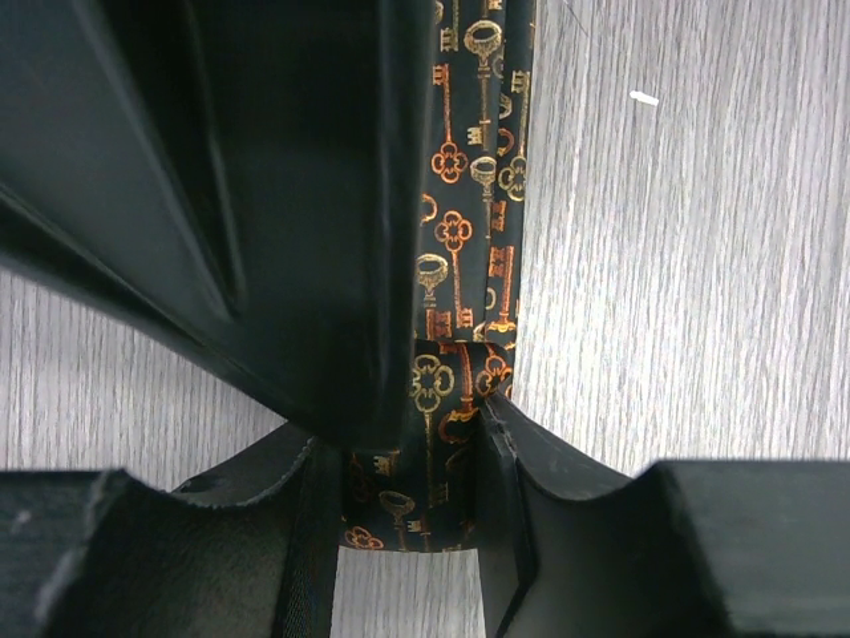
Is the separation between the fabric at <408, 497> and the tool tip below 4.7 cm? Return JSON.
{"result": true}
